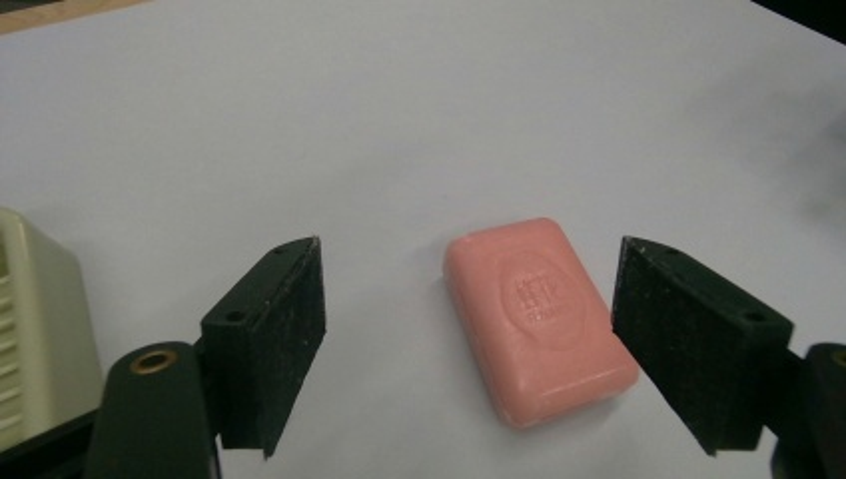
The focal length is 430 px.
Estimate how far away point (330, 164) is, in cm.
23.6
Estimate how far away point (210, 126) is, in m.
0.245
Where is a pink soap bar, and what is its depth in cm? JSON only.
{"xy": [555, 364], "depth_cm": 15.3}
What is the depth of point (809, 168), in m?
0.264
